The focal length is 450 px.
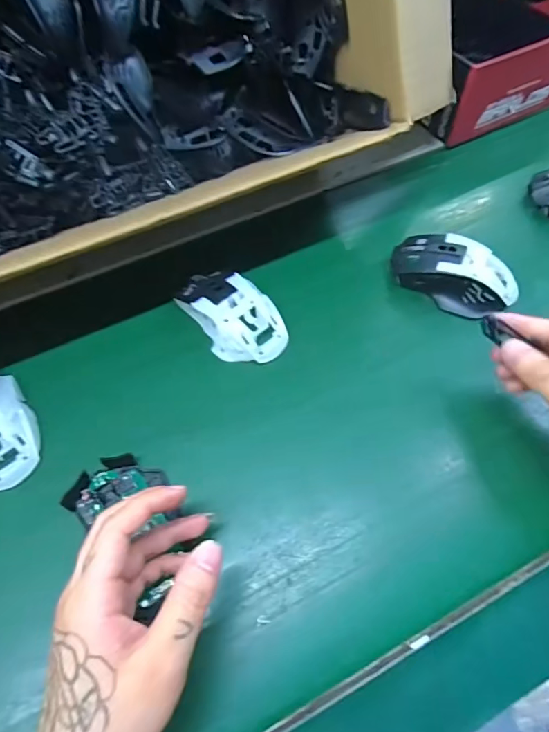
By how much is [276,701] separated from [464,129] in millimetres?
583

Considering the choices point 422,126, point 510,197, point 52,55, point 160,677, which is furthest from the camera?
point 422,126

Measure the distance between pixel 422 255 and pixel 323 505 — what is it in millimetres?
242

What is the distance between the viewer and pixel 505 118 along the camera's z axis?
0.54 meters

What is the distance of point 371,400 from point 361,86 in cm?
27.4

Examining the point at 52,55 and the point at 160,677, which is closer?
the point at 160,677

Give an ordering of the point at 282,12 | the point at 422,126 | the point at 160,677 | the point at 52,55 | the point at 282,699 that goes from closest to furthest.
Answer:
the point at 160,677 → the point at 282,699 → the point at 52,55 → the point at 282,12 → the point at 422,126

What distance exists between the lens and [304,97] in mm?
433

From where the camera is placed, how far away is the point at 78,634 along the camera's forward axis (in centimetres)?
21.0

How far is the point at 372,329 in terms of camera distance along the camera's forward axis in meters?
0.41

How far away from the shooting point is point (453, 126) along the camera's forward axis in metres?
0.52

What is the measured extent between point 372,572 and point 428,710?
0.08 m

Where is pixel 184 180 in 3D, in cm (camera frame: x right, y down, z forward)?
(-8.1, -16.6, 40.3)

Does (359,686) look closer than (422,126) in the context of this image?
Yes

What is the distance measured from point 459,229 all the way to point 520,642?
1.245 feet

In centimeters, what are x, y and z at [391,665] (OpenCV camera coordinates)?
(7.4, 19.0, 28.5)

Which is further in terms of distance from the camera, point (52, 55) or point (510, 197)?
point (510, 197)

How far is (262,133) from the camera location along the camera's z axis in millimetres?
420

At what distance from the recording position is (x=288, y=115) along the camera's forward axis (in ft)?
1.38

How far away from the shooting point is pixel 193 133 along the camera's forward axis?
1.354ft

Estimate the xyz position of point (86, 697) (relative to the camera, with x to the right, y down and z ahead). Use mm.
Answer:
(-84, 148, 201)

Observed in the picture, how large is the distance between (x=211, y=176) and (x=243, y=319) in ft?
0.47

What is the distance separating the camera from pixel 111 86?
0.39m
